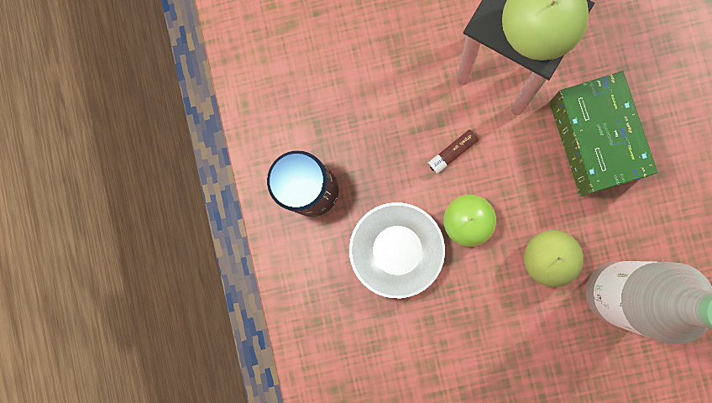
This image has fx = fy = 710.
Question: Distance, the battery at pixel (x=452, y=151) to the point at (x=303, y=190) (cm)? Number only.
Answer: 20.3

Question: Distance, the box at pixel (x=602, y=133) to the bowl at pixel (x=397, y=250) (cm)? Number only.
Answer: 27.3

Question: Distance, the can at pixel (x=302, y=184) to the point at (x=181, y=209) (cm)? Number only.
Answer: 78.8

